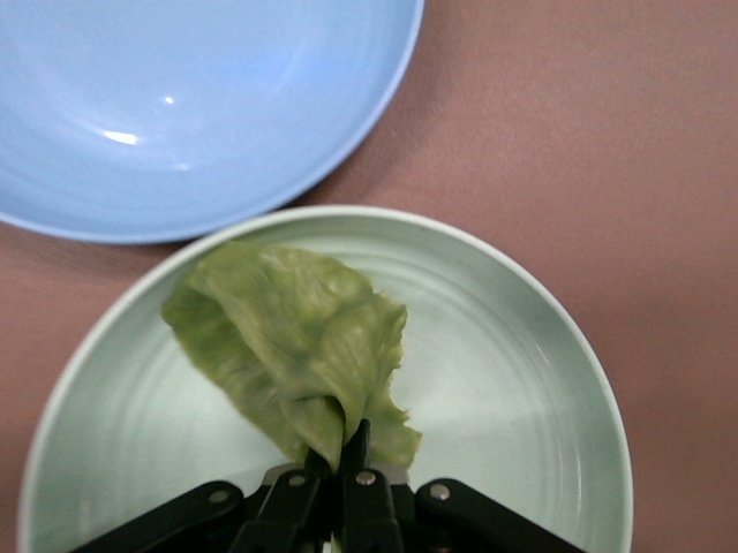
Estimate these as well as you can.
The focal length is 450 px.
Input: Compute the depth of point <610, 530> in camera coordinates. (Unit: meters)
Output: 0.170 m
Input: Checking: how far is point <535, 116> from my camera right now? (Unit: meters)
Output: 0.182 m
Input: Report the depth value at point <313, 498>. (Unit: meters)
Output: 0.108 m
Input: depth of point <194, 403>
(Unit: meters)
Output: 0.170 m
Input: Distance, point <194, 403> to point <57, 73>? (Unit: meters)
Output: 0.134 m
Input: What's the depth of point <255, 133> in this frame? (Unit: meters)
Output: 0.170 m
